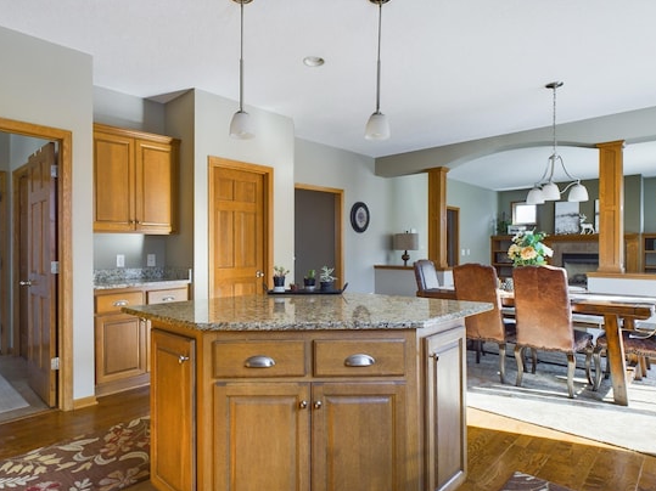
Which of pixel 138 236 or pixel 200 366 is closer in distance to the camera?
pixel 200 366

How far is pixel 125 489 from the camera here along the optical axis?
2.18 metres

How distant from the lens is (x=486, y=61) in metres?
3.49

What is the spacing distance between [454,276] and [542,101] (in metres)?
2.00

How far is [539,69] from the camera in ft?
12.1

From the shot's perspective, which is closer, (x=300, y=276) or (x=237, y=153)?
(x=237, y=153)

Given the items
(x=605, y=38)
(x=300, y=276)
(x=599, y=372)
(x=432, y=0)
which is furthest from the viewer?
(x=300, y=276)

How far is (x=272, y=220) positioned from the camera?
473cm

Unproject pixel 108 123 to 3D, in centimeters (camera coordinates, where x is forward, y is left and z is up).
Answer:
(392, 201, 112)

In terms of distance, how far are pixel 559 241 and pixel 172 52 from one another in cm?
885

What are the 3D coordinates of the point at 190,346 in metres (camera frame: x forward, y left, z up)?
(1.73, 0.54, -0.40)

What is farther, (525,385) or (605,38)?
(525,385)

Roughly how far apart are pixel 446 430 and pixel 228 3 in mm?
2574

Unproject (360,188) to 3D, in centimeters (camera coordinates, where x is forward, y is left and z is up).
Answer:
(684, -50, 88)

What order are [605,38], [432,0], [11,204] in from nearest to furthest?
[432,0] < [605,38] < [11,204]

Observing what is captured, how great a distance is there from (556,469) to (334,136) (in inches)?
174

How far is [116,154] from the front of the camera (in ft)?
12.0

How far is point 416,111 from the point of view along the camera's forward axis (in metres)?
4.73

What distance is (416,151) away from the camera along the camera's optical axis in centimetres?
664

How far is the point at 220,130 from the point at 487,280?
2.82m

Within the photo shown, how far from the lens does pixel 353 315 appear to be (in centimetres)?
187

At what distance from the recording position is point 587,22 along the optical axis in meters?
2.91

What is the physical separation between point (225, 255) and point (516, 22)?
10.1 ft
